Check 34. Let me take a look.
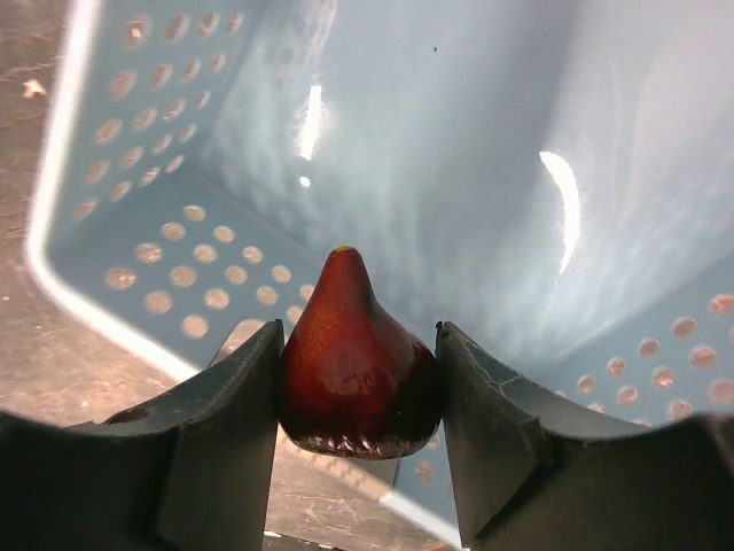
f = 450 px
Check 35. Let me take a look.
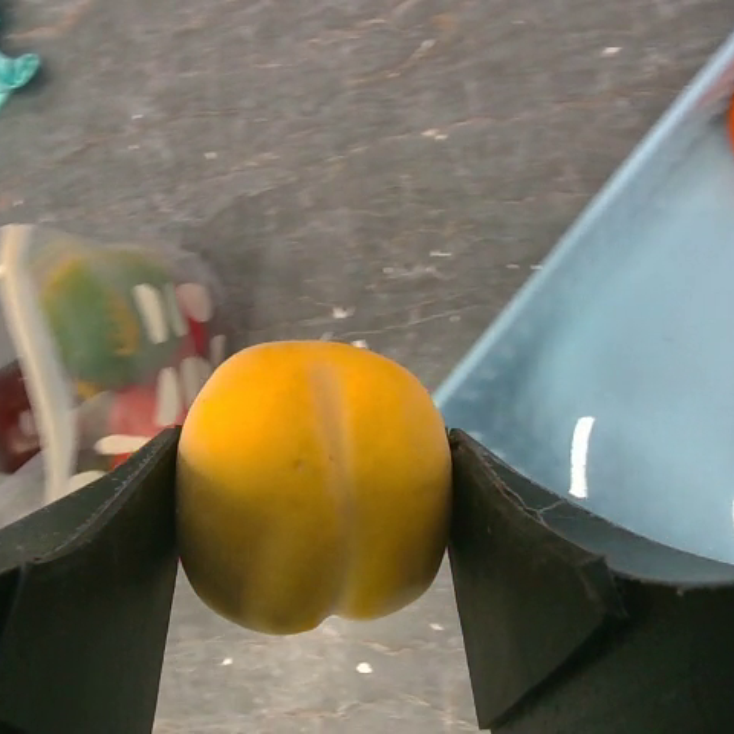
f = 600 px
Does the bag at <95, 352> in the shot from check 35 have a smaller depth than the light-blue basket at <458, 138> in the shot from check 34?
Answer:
No
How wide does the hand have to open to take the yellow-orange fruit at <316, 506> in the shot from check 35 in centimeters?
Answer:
5.5
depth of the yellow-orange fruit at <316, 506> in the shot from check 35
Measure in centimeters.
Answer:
10.8
